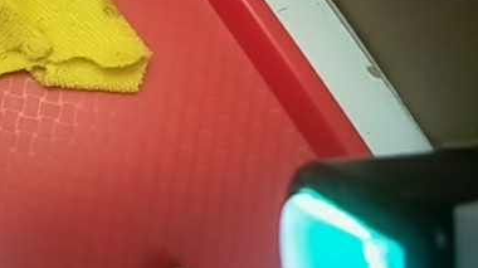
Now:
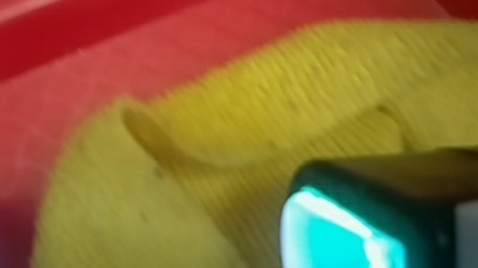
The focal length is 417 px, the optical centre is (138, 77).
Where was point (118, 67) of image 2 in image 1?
out of view
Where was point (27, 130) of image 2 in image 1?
out of view
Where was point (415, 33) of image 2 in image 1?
out of view
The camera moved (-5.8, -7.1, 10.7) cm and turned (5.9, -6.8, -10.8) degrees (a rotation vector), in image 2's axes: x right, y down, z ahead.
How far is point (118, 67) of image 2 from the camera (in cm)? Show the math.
Same point in image 1: out of view, so can't triangulate
Depth ≈ 10.2 cm
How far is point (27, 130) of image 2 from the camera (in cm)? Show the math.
Same point in image 1: out of view, so can't triangulate
Depth ≈ 9.7 cm
